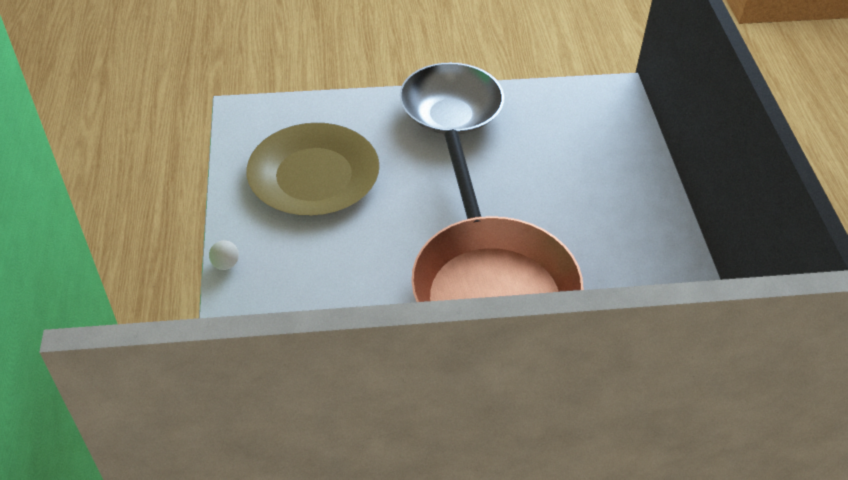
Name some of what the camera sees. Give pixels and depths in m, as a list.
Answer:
- plate (312, 168): 1.526 m
- ball (223, 255): 1.359 m

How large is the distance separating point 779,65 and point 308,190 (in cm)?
219.3

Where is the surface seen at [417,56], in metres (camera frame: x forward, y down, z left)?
(3.143, -0.607, 0.022)

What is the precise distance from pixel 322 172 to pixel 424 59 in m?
1.693

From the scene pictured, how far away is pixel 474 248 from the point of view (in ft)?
4.646

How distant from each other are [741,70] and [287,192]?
692 millimetres

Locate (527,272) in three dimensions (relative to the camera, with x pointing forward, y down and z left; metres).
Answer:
(1.390, 0.048, -0.151)

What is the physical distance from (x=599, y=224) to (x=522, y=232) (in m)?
0.137

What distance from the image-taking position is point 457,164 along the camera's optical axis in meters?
1.455

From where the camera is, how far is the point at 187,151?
2.825 m

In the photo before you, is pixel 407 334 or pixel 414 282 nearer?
pixel 407 334

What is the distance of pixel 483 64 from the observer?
10.238 ft

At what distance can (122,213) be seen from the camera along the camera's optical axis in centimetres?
265.6

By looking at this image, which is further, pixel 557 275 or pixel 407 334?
pixel 557 275

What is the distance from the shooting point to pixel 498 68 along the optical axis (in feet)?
10.197

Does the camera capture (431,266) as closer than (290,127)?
Yes

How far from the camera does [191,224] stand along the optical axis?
2.632 metres

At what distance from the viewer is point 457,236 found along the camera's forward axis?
1.401 meters
